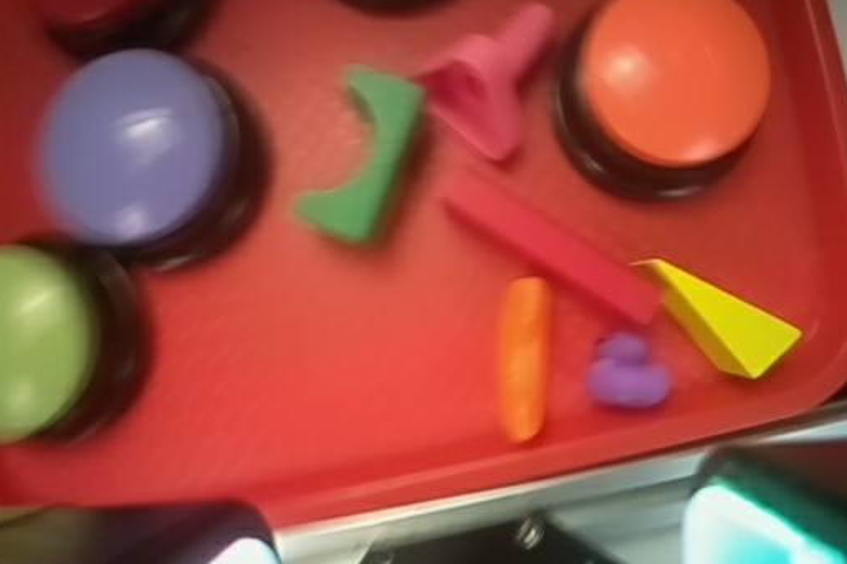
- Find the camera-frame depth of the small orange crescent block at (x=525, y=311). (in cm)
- approximately 21.2 cm
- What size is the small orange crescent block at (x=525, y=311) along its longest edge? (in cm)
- approximately 6.3 cm
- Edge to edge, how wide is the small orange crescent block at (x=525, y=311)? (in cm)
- approximately 2.0 cm
